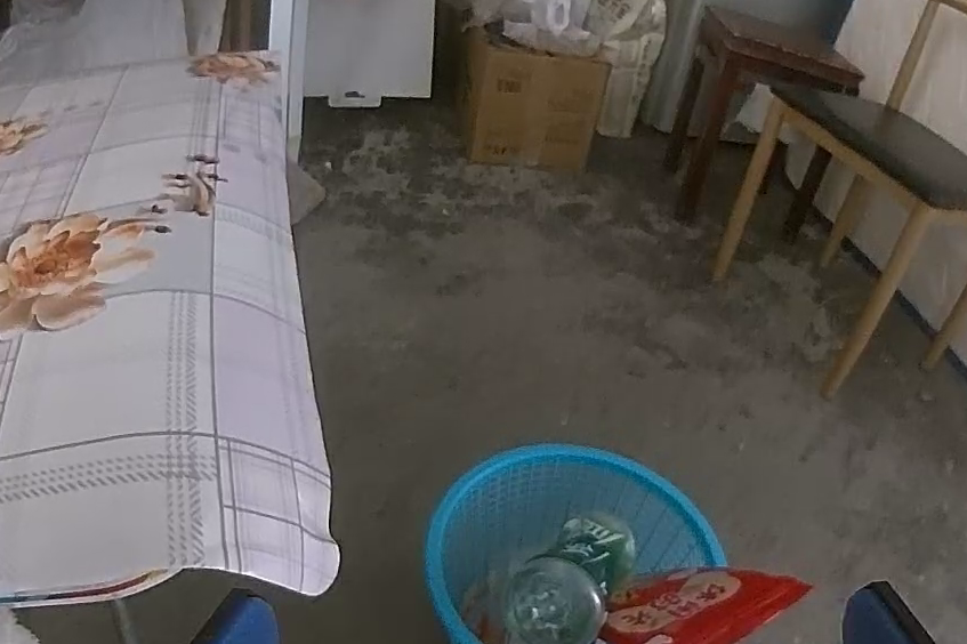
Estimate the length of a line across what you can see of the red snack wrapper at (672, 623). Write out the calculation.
True size ≈ 13.7 cm
Endpoints: (599, 635), (791, 606)
Size in pixels = √((791 − 599)² + (635 − 606)²) = 194 px
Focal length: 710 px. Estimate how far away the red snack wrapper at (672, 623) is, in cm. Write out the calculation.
Depth = focal length × true size / size in pixels = 710 × 13.7 / 194 = 50.1 cm
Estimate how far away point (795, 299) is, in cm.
136.2
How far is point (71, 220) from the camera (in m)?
0.324
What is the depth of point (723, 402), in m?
1.075
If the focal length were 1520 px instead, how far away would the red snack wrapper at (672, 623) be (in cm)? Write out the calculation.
Depth = focal length × true size / size in pixels = 1520 × 13.7 / 194 = 107.3 cm
